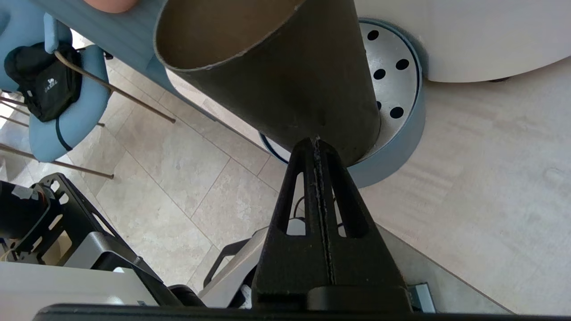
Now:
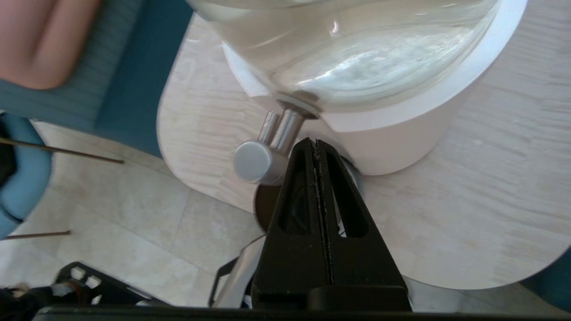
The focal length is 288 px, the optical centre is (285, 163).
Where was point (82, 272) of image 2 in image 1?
[60, 185]
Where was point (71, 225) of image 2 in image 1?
[115, 170]
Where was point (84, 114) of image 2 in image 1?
[140, 50]
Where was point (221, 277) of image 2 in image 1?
[226, 256]
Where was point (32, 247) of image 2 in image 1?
[82, 182]
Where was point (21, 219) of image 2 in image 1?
[71, 147]
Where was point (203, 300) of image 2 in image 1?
[203, 277]
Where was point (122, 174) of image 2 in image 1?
[171, 133]
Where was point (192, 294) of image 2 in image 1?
[198, 270]
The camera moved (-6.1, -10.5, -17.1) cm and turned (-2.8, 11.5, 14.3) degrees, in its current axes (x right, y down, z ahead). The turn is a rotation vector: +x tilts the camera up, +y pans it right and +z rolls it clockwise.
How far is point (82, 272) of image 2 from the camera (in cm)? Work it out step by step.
Same point in image 1: (60, 185)
Lens distortion: small
With the camera's turn undone = (60, 185) rotated by (2.8, -11.5, -14.3) degrees = (-35, 248)
Parallax in x = -35 − 82 = -117 px
Pixels from centre = -35 − 285 = -320 px
Depth = (focal length × move right − pixels from centre × move ahead) ÷ parallax = (288 × (-6.1) − (-320) × (-17.1)) ÷ (-117) = (-1756.8 − 5472) ÷ (-117) = -7228.8 ÷ (-117) = 61.8 cm
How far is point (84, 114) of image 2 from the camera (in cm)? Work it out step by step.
Same point in image 1: (140, 50)
Lens distortion: small
With the camera's turn undone = (140, 50) rotated by (2.8, -11.5, -14.3) degrees = (23, 70)
Parallax in x = 23 − 84 = -61 px
Pixels from centre = 23 − 285 = -262 px
Depth = (focal length × move right − pixels from centre × move ahead) ÷ parallax = (288 × (-6.1) − (-262) × (-17.1)) ÷ (-61) = (-1756.8 − 4480.2) ÷ (-61) = -6237 ÷ (-61) = 102.2 cm
